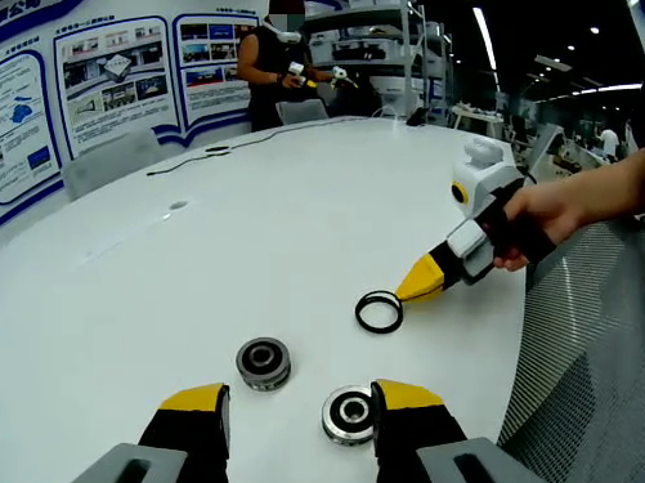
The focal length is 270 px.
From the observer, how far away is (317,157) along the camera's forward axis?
2.449 feet

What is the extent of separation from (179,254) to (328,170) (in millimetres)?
403

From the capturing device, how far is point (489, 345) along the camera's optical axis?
208 mm

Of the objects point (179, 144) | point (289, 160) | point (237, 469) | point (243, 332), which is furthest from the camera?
point (179, 144)

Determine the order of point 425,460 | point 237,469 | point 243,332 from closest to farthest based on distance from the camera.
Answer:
point 425,460 → point 237,469 → point 243,332

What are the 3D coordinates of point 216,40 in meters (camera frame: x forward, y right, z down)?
(1.861, -0.898, -1.870)

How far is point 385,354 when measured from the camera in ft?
0.693

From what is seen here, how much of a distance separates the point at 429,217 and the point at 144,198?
62.7 cm

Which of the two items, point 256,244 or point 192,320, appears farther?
point 256,244

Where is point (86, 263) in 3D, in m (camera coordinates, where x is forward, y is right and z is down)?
(0.333, -0.395, 0.030)

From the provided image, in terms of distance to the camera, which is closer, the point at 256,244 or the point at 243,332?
the point at 243,332

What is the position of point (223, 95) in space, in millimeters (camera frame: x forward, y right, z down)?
(2197, -897, -1397)

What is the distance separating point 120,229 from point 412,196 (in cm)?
57.4

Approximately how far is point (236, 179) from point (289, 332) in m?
0.478

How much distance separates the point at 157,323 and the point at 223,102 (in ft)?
8.382

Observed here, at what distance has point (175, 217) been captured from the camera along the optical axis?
0.454 meters

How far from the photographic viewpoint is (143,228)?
426 mm

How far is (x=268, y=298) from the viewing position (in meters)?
0.273

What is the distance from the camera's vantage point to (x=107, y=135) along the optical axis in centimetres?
145.7

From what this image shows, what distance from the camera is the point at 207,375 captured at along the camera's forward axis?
19.1cm

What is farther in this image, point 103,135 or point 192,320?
point 103,135

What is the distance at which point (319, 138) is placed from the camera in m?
1.013

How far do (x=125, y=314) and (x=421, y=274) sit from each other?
0.317m
